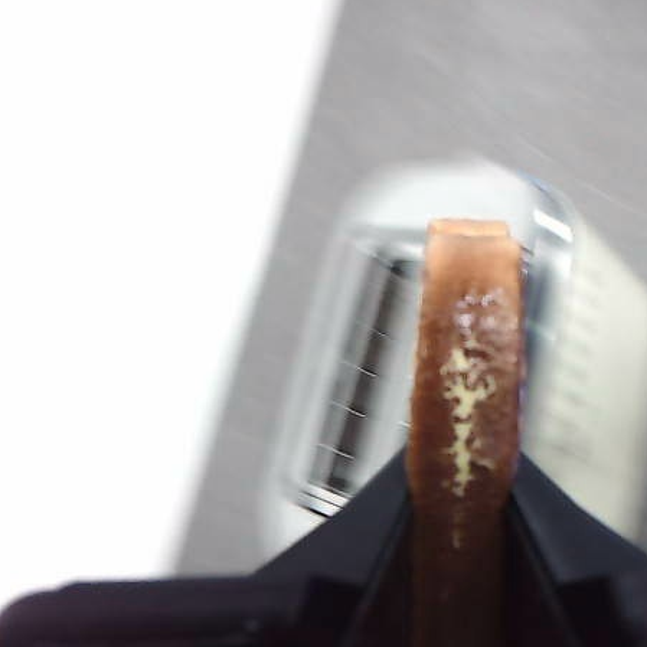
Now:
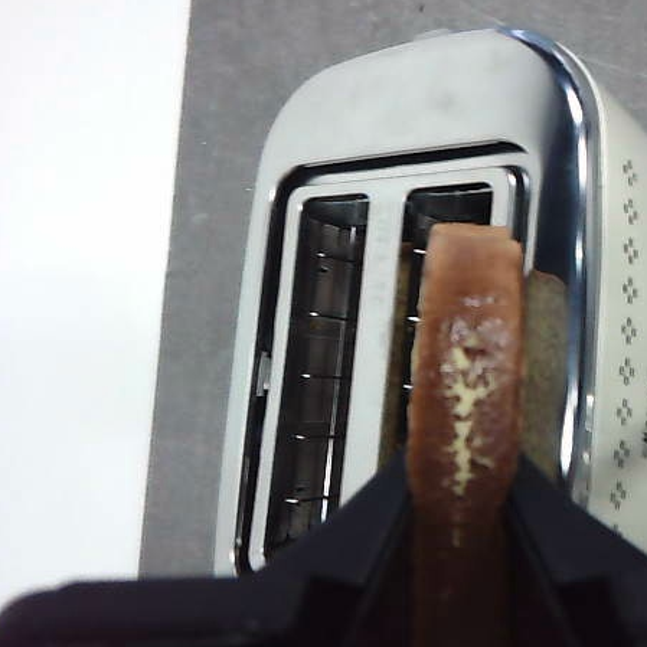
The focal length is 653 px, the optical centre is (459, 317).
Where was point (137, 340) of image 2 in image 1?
[220, 344]
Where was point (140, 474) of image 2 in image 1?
[198, 453]
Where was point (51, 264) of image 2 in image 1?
[172, 272]
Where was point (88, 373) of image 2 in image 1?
[179, 363]
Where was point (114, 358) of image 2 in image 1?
[200, 354]
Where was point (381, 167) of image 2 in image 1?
hidden
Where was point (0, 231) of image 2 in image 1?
[142, 241]
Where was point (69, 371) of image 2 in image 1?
[166, 357]
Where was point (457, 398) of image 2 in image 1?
moved
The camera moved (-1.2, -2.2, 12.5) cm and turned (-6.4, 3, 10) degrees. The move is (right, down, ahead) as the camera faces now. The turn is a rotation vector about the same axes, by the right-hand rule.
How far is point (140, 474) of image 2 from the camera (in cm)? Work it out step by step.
In image 1: (198, 453)
Lens distortion: small
Without the rotation = (198, 453) rotated by (6.4, -3, -10) degrees = (185, 427)
Disparity in y = 427 - 474 = -47 px
Pixels from centre = 427 - 317 = 110 px
Depth = (focal length × move down - pixels from centre × move ahead) / disparity = (653 × (-2.2) - 110 × 12.5) / (-47) = (-1436.6 - 1375) / (-47) = -2811.6 / (-47) = 59.8 cm
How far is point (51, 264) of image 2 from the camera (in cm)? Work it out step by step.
In image 1: (172, 272)
Lens distortion: small
Without the rotation = (172, 272) rotated by (6.4, -3, -10) degrees = (117, 252)
Disparity in x = 117 - 51 = 66 px
Pixels from centre = 117 - 459 = -342 px
Depth = (focal length × move right - pixels from centre × move ahead) / disparity = (653 × (-1.2) - (-342) × 12.5) / 66 = (-783.6 - (-4275)) / 66 = 3491.4 / 66 = 52.9 cm
